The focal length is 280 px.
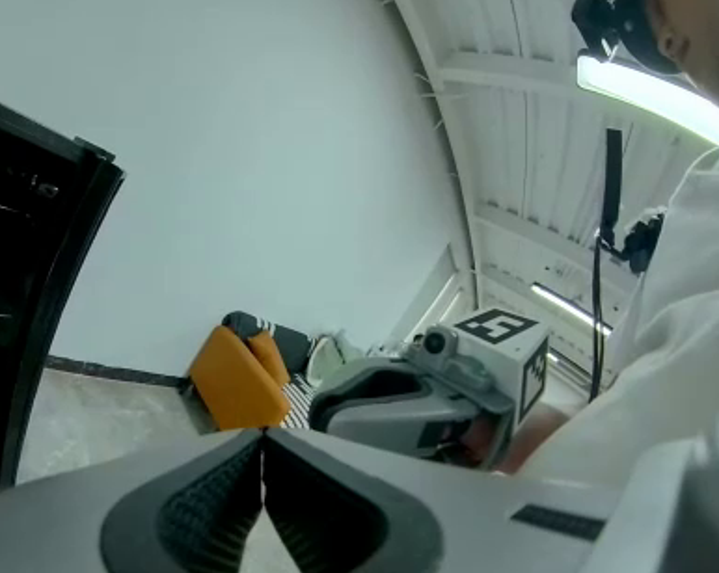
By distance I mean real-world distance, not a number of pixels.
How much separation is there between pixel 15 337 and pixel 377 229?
2.145 meters

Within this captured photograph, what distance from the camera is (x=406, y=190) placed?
7.441ft

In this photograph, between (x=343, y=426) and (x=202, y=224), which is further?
(x=202, y=224)

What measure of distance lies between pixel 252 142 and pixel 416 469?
1.421 metres

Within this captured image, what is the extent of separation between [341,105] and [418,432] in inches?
67.86

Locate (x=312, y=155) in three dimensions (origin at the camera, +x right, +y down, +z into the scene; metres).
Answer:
(-0.230, -0.730, 1.474)

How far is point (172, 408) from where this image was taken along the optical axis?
1271 mm

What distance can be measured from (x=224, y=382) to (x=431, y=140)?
236.6 centimetres

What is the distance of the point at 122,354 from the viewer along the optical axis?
1085mm

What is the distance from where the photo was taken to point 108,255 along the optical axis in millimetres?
870

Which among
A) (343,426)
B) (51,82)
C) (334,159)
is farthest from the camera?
(334,159)

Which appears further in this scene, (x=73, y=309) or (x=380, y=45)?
(x=380, y=45)

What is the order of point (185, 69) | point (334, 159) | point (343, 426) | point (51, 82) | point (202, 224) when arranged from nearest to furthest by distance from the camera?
point (343, 426) → point (51, 82) → point (185, 69) → point (202, 224) → point (334, 159)

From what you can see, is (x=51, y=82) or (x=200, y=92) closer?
(x=51, y=82)

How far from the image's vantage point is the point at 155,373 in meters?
1.277

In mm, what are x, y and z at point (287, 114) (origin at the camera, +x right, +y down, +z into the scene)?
(-307, -869, 1256)

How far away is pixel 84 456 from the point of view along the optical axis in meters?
0.639

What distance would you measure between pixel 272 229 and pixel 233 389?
0.940 meters

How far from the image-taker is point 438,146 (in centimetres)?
236.9

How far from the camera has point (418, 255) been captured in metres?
2.796

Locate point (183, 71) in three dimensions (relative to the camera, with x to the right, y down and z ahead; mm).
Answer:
(-620, -881, 804)

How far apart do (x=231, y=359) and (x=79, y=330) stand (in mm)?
831

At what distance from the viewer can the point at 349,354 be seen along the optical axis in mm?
2526
